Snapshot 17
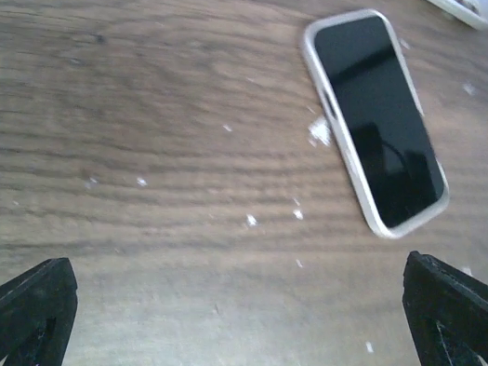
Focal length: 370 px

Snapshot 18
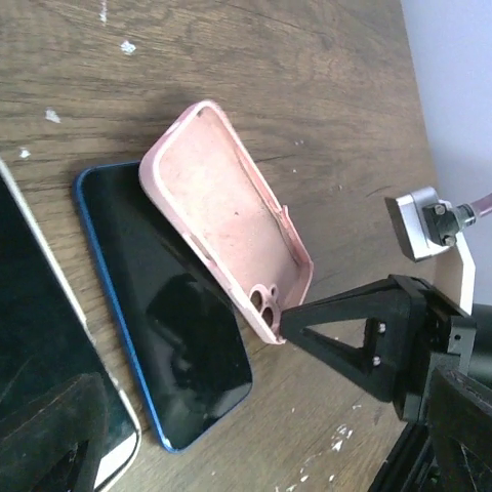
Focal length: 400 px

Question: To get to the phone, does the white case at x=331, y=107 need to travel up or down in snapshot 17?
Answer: up

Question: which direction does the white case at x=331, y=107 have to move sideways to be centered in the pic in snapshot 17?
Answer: left

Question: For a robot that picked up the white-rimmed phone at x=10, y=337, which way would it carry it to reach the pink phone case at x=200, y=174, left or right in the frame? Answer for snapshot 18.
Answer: right

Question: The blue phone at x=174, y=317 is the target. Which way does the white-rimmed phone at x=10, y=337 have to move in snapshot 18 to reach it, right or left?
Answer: right

